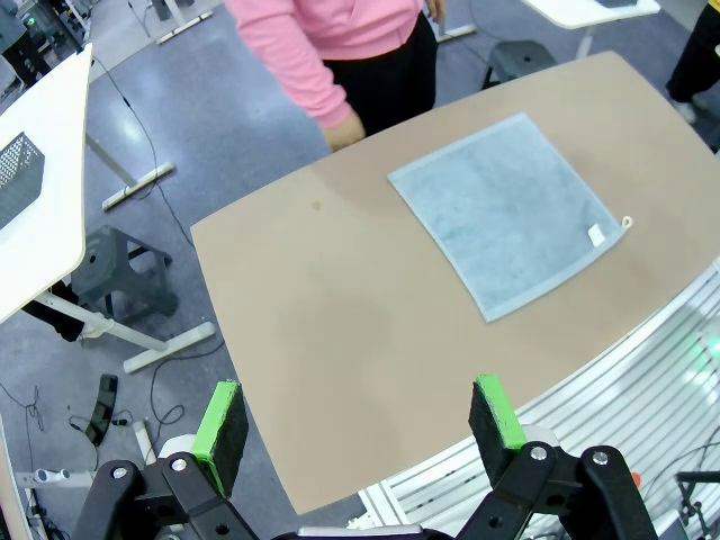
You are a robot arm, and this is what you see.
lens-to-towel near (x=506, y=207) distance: 0.7 metres
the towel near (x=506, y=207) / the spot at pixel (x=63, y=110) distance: 1.5 metres
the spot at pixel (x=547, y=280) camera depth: 0.7 metres
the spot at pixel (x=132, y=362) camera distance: 1.7 metres
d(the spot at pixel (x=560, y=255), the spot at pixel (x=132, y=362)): 1.8 metres
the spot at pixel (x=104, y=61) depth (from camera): 2.8 metres
